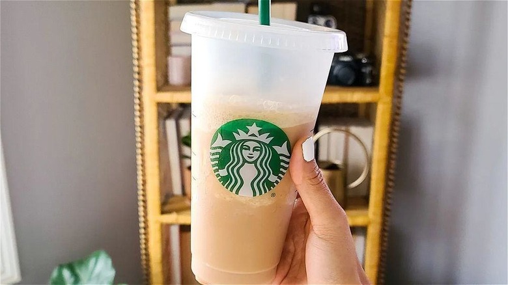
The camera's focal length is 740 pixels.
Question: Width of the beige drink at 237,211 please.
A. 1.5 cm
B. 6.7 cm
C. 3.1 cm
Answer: B

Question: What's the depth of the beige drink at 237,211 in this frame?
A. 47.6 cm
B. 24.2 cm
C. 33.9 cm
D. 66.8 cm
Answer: A

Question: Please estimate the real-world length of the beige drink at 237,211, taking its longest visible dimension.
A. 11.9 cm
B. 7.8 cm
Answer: A

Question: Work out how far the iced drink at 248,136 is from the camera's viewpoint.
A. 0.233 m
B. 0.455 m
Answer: B

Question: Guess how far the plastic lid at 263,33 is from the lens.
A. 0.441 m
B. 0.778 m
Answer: A

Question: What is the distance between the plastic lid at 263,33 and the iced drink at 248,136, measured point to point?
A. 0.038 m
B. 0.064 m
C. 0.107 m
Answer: B

